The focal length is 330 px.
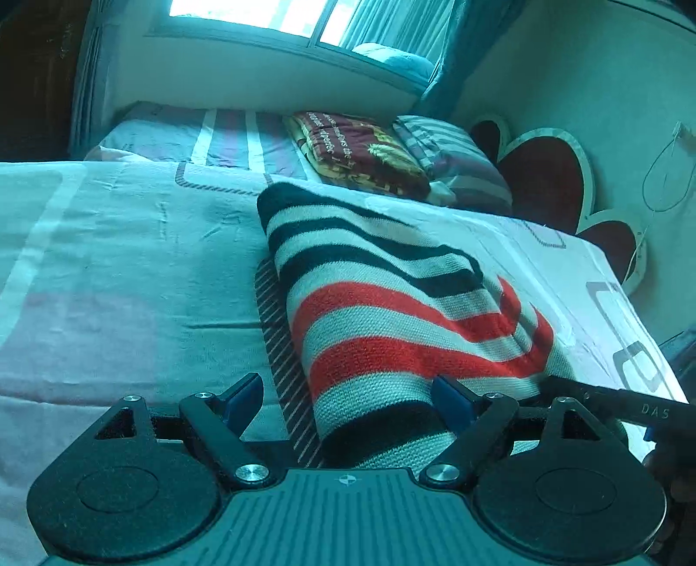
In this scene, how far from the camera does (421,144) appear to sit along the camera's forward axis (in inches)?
54.27

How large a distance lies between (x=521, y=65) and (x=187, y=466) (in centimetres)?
231.8

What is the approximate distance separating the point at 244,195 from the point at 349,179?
2.933 feet

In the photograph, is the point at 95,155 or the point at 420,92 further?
the point at 420,92

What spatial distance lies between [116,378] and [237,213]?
0.17 m

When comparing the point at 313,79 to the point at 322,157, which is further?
the point at 313,79

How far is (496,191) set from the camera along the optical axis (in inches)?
52.91

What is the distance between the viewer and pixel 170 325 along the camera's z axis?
0.17m

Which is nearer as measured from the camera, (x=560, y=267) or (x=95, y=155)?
(x=560, y=267)

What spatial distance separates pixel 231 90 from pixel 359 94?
68.9 cm

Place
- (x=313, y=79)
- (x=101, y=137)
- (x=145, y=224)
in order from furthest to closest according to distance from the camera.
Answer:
(x=313, y=79) → (x=101, y=137) → (x=145, y=224)

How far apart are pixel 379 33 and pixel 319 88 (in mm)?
1498

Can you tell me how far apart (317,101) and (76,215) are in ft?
5.36

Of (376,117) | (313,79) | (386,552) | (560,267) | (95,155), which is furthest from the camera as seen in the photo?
(376,117)

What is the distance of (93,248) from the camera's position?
0.575 ft

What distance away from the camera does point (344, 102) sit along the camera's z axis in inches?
60.25

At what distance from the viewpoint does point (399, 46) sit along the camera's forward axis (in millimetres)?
2247

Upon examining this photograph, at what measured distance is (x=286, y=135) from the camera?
4.237 ft

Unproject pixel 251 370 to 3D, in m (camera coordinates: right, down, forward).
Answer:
(-0.053, 0.038, 0.174)

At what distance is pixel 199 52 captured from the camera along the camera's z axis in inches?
42.31

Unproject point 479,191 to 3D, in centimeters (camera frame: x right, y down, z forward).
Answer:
(59.5, -49.3, 130.9)

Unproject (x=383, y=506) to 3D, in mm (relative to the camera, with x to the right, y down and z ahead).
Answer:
(8, 41, 56)

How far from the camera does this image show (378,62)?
1454 millimetres
